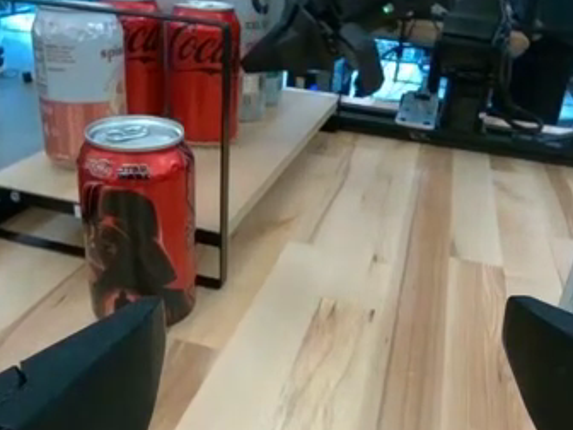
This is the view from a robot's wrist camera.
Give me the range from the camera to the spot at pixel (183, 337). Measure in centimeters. 33.6
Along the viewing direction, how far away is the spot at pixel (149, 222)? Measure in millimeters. 293
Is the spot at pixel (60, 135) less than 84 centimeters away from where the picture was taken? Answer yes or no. yes
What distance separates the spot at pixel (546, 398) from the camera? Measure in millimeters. 92
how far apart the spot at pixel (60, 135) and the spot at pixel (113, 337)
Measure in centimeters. 37.5
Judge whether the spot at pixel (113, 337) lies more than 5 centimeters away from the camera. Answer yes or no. yes
